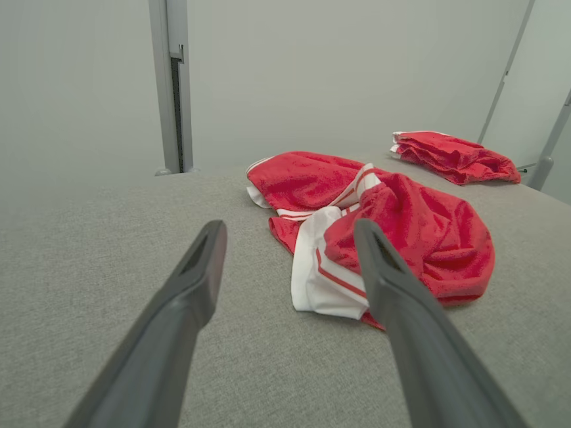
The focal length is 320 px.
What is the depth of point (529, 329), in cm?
25.7
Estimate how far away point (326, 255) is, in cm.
21.3
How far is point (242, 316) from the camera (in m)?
0.23
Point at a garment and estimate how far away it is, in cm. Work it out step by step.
Position in the image: (458, 159)
Edge pixels: (394, 142), (520, 179)
Size in the image = sqrt((520 - 394)^2 + (179 - 142)^2) = 131 px
True size ≈ 21.3 cm
Distance from the camera = focal length * true size / size in the image = 320 * 21.3 / 131 = 52.0 cm
